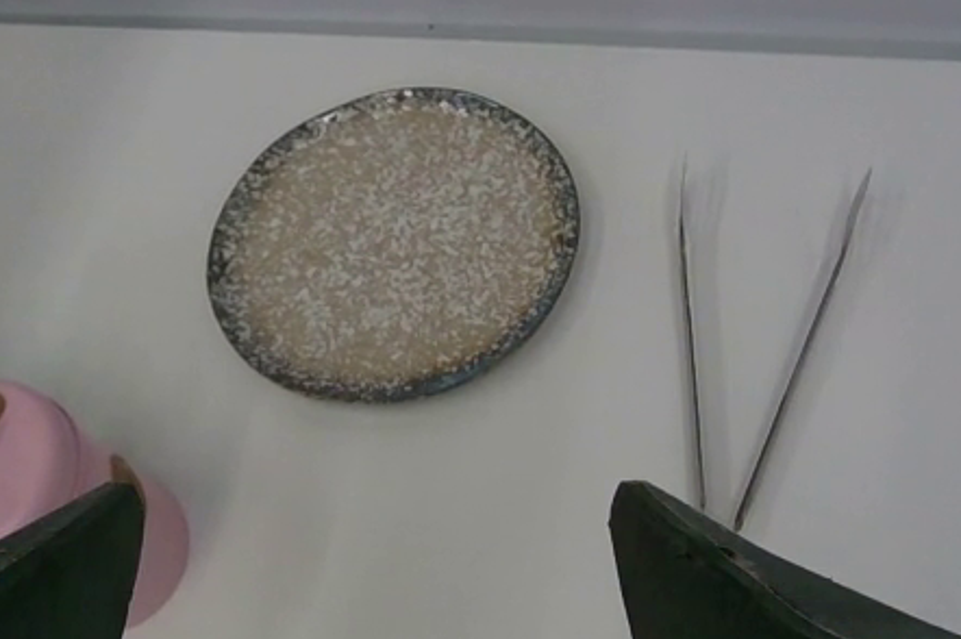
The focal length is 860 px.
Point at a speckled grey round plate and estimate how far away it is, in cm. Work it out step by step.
Position in the image: (392, 244)
Endpoints: (224, 332), (564, 162)
Apparent span = √((564 − 224)² + (332 − 162)²) = 380 px
Real span ≈ 27.4 cm
Depth = focal length × real span ÷ apparent span = 860 × 27.4 ÷ 380 = 62.0 cm
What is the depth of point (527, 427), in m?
0.55
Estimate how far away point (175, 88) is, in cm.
76.4
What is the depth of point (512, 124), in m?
0.64
